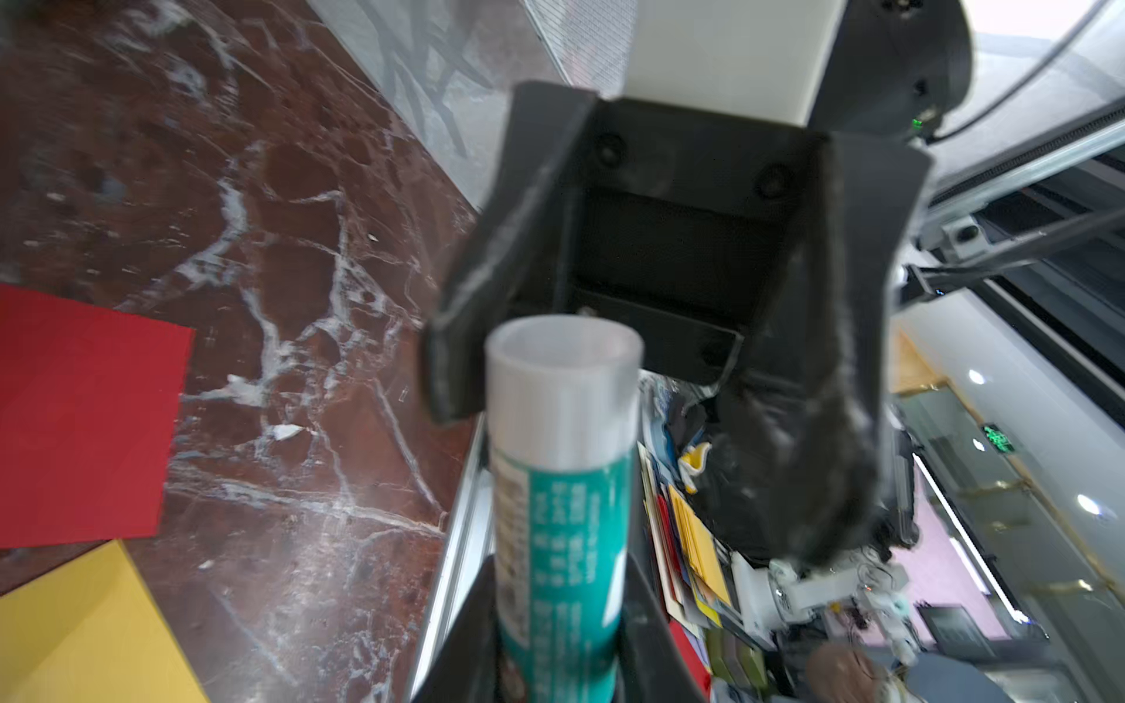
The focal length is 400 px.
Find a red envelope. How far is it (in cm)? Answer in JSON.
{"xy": [91, 364], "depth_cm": 19.7}
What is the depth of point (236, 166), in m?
0.299
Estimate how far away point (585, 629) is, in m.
0.061
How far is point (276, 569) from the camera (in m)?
0.231
